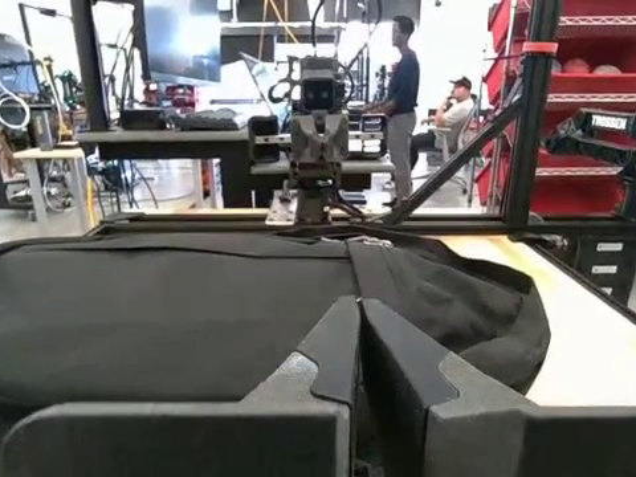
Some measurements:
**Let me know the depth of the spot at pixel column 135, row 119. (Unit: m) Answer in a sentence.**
The spot at pixel column 135, row 119 is at a depth of 1.142 meters.

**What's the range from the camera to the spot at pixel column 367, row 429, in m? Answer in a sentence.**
The z-distance from the camera to the spot at pixel column 367, row 429 is 0.202 meters.

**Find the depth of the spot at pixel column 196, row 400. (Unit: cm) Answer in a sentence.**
The estimated depth of the spot at pixel column 196, row 400 from the camera is 20.7 centimeters.

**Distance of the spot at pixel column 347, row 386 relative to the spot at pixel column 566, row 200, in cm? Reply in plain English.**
Straight-line distance, the spot at pixel column 566, row 200 to the spot at pixel column 347, row 386: 301.3 centimeters.

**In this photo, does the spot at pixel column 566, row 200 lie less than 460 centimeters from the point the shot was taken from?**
Yes.

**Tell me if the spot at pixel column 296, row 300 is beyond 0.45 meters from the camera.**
No.

